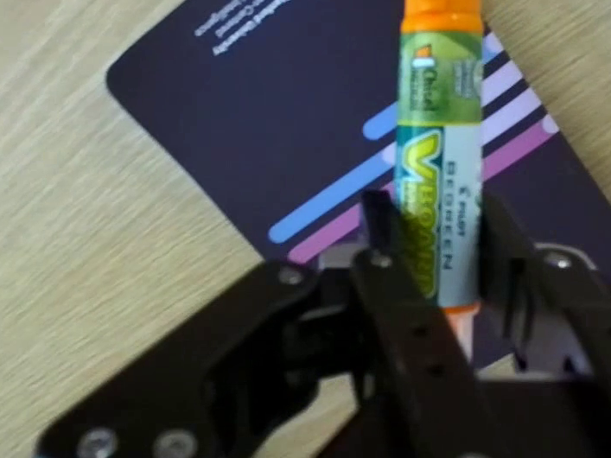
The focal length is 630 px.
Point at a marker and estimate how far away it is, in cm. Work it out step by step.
Location: (438, 155)
Opposite edges: (398, 116), (481, 118)
Span in pixels = √((481 - 398)² + (118 - 116)²) = 83 px
Actual span ≈ 2.0 cm
Distance = focal length × actual span / span in pixels = 630 × 2.0 / 83 = 15.2 cm
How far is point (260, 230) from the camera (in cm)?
27.3
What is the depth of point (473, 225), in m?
0.151
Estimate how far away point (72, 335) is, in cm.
31.3
